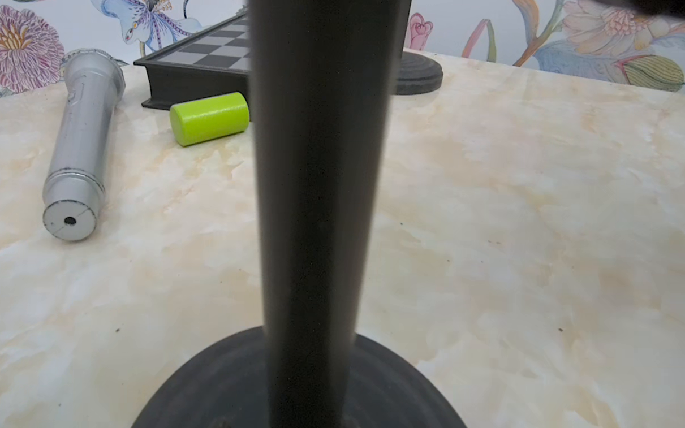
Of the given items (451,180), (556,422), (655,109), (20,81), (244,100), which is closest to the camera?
(556,422)

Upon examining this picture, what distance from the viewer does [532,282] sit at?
0.209 metres

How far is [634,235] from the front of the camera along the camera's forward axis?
0.256m

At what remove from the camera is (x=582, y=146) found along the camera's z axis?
0.355 m

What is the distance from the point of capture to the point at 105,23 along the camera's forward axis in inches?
17.97

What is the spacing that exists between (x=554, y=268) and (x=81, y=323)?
0.237m

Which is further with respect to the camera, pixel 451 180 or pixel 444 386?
pixel 451 180

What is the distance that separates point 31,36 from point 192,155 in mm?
293

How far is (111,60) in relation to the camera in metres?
0.329

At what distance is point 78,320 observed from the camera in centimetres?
15.3

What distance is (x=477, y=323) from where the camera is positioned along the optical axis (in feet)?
0.600

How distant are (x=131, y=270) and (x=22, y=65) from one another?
1.220 feet

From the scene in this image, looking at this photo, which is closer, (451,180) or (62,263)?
(62,263)

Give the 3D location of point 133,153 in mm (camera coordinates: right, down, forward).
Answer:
(-163, -44, 275)

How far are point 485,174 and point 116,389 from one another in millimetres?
267

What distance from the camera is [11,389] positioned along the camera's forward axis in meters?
0.124

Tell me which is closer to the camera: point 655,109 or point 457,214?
point 457,214

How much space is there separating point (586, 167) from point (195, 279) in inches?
11.81

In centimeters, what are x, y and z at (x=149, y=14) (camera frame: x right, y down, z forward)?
(-27.3, -26.2, 50.8)

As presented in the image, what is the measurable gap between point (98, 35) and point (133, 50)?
0.053m

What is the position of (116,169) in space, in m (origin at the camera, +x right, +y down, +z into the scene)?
(-0.164, -0.030, 0.255)

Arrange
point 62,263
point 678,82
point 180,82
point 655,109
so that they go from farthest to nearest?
point 678,82
point 655,109
point 180,82
point 62,263

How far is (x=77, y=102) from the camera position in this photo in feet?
0.854
